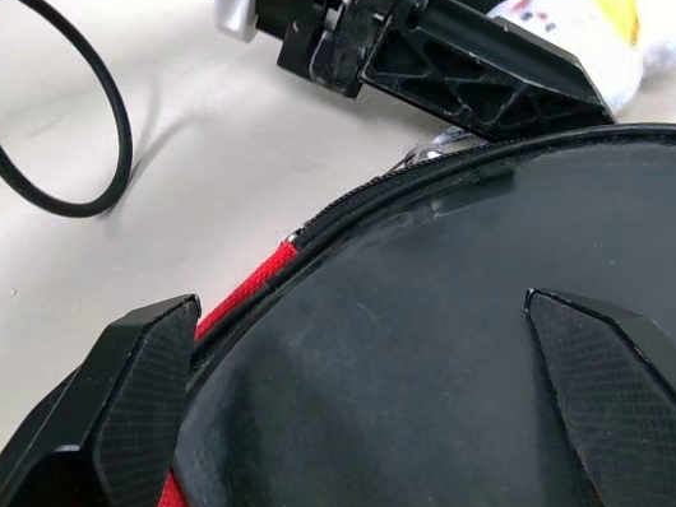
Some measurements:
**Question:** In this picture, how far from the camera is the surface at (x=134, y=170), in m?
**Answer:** About 0.189 m.

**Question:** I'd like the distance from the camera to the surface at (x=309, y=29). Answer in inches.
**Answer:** The camera is 5.4 in from the surface at (x=309, y=29).

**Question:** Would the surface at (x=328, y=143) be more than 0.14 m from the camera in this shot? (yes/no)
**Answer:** yes

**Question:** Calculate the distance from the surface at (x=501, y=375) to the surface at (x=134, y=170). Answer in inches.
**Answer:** Around 6.0 in.

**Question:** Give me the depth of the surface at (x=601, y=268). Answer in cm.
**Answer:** Looks like 11.5 cm.

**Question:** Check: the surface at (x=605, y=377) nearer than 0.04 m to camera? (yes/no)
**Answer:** no

